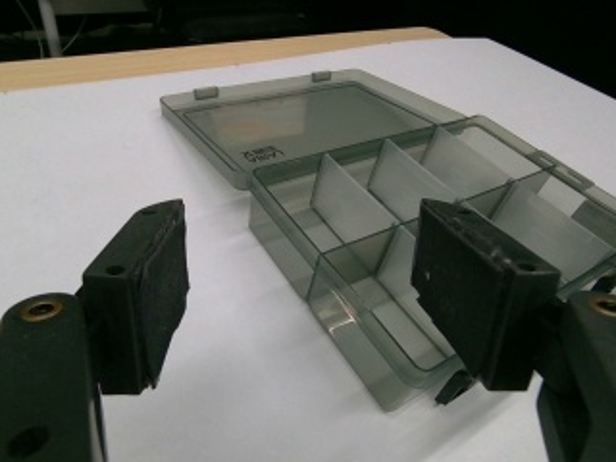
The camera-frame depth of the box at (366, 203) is 226 millimeters.
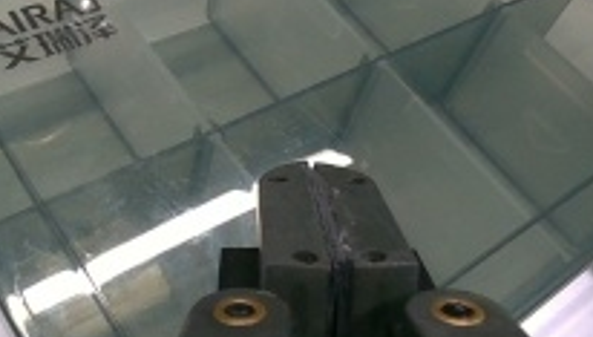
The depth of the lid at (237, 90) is 187 millimeters.
